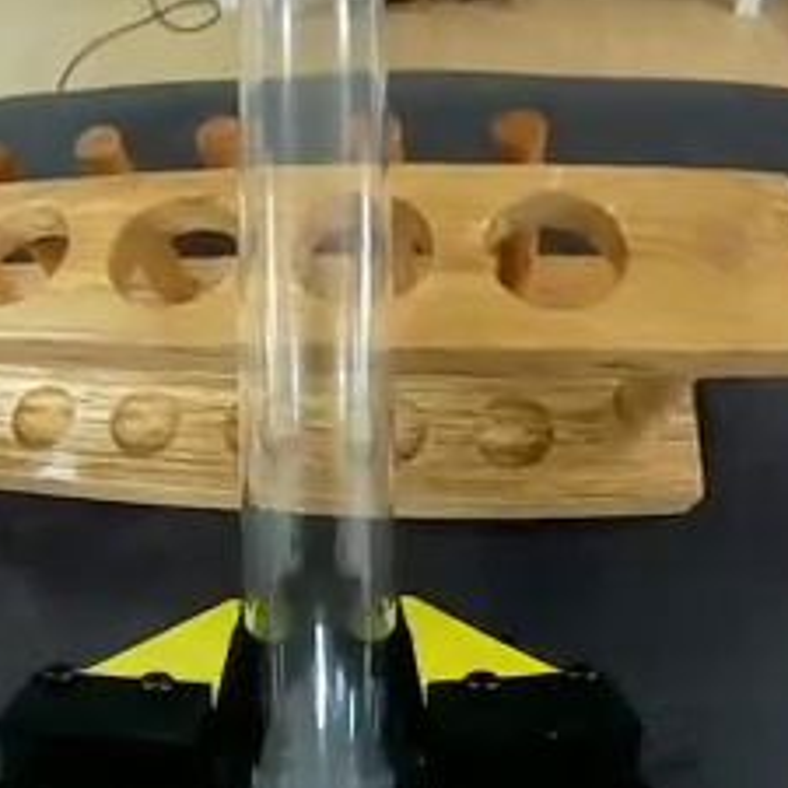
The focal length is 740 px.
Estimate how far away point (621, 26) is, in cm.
134.1
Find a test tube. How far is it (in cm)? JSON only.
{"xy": [313, 197], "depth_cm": 9.9}
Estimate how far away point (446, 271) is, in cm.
10.6
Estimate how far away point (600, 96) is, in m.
0.238
